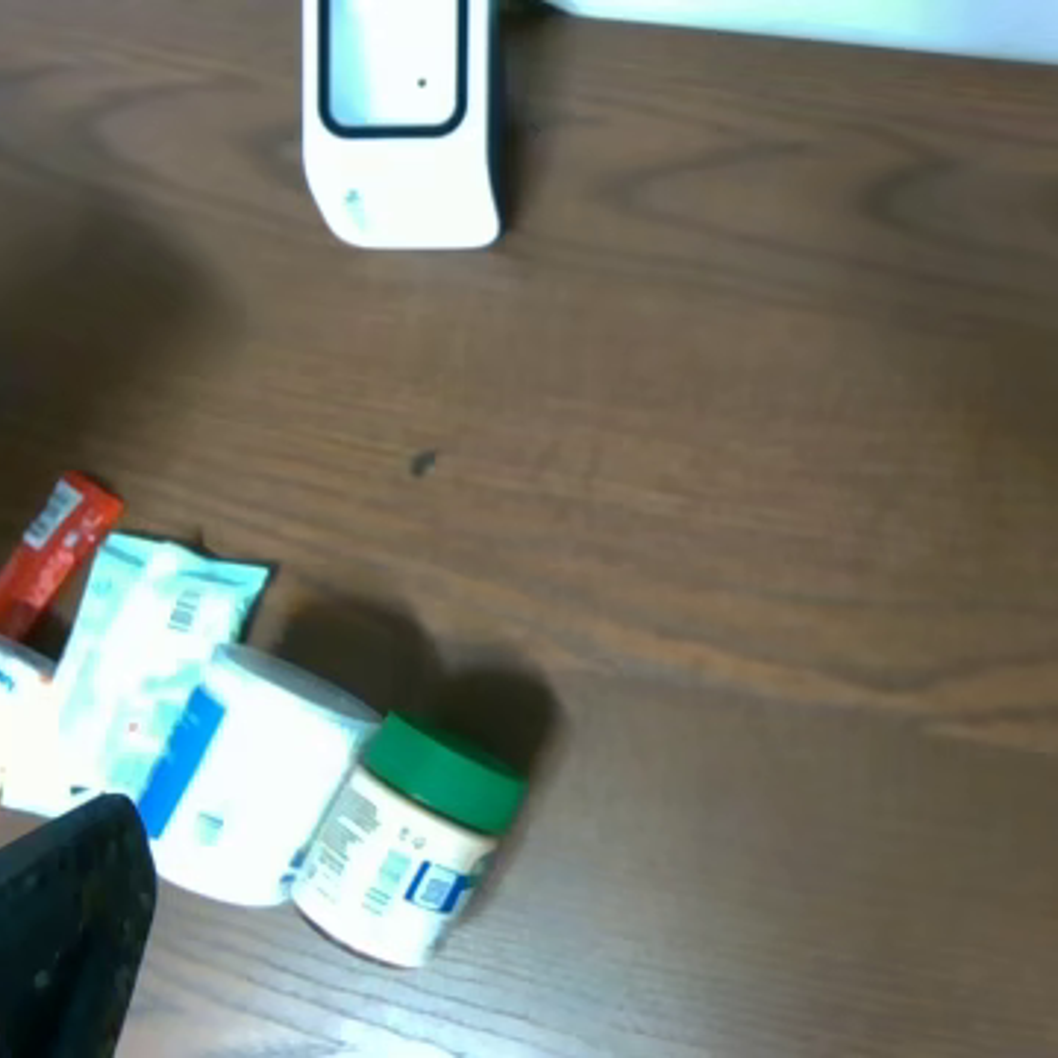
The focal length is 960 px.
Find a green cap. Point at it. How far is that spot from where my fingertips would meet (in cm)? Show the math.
Where the fingertips would meet: pixel (612, 875), depth: about 9.5 cm
Green cap: pixel (436, 768), depth: about 37.2 cm
Forward = object depth - fingertip depth = 37.2 - 9.5 = 27.7 cm
Right of the fingertips: about -6.9 cm
Down from the fingertips: about 6.0 cm
Total distance = sqrt(forward^2 + right^2 + down^2) = sqrt(27.7^2 + (-6.9)^2 + 6.0^2) = 29.2 cm
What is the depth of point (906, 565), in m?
0.44
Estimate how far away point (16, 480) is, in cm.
49.0
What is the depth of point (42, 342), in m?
0.51
